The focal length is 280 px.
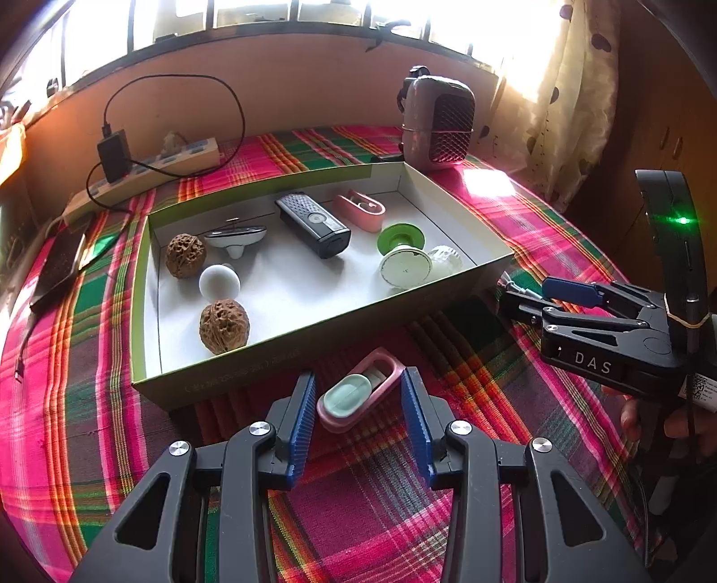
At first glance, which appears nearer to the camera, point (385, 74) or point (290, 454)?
point (290, 454)

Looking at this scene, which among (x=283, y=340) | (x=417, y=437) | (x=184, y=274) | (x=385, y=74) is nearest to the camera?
(x=417, y=437)

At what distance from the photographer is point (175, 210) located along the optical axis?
0.564ft

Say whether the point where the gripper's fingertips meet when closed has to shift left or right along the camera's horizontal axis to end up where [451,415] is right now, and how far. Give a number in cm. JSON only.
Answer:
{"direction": "right", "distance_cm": 3.2}

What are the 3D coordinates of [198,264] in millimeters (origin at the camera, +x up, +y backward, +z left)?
(27, -162, 107)

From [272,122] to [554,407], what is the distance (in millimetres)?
544

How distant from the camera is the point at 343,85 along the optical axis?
39.1cm

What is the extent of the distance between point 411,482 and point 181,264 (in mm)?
183

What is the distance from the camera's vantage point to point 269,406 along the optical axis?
125 millimetres

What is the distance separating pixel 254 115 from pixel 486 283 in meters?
0.452

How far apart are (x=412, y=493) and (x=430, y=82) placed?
0.375 m

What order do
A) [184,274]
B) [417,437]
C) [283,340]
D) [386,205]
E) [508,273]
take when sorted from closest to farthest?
1. [417,437]
2. [283,340]
3. [184,274]
4. [508,273]
5. [386,205]

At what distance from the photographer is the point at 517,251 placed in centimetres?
23.4

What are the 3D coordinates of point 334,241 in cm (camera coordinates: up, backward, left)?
(4.2, -18.2, 1.6)

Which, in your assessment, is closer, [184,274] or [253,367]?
[253,367]

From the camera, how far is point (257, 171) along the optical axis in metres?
0.285

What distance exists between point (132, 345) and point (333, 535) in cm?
12.6

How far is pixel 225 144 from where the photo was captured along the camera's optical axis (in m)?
0.361

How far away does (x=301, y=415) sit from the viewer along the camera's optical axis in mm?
86

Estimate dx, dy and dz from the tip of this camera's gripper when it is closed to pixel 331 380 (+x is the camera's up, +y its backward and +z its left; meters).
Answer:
(-0.005, -0.008, 0.013)

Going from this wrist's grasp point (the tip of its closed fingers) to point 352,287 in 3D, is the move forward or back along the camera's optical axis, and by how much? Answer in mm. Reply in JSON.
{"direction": "forward", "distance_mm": 49}

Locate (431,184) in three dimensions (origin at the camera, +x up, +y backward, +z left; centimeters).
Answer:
(10.7, -22.5, -6.6)

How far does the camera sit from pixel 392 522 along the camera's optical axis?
9.5cm

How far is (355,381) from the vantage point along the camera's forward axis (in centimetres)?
11.6

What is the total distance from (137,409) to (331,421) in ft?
0.369

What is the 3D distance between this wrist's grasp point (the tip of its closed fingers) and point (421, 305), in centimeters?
5.5
